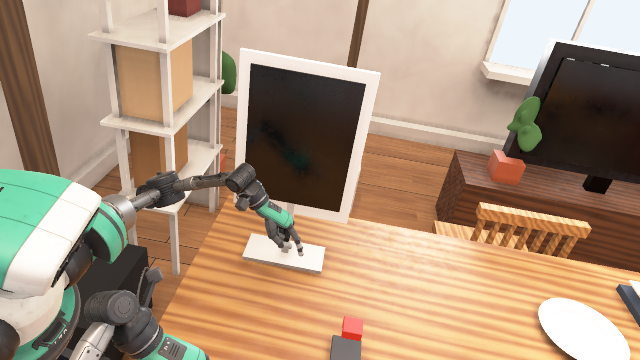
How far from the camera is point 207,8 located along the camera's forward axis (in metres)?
2.131

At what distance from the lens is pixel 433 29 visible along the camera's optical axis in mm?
3636

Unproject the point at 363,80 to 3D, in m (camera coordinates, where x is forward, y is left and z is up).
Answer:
(1.075, -0.110, 0.251)

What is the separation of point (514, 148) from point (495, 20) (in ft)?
5.005

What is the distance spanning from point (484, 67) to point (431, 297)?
2760 millimetres

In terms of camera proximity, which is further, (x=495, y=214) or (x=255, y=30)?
(x=255, y=30)

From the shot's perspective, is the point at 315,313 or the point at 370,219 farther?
the point at 370,219

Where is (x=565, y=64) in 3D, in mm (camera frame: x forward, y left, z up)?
(2248, -1297, 610)

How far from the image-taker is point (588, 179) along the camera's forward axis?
105.03 inches

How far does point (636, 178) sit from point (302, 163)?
7.817ft

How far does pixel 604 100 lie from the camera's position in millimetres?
2320

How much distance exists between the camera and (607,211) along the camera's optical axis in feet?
8.266

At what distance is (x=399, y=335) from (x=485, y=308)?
0.330m

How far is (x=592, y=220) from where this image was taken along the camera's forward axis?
2563 mm

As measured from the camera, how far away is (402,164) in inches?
143.18

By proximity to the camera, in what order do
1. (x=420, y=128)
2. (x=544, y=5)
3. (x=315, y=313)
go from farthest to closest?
(x=420, y=128), (x=544, y=5), (x=315, y=313)

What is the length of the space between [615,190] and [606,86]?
0.819m

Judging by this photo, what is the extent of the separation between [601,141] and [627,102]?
0.804ft

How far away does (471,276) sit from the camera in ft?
4.810

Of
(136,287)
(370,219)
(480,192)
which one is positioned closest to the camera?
(136,287)

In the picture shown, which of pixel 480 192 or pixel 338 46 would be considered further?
pixel 338 46

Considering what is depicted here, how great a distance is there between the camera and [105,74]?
2.779m

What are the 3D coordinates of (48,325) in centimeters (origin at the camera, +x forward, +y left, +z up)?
(85.2, 54.4, -29.2)
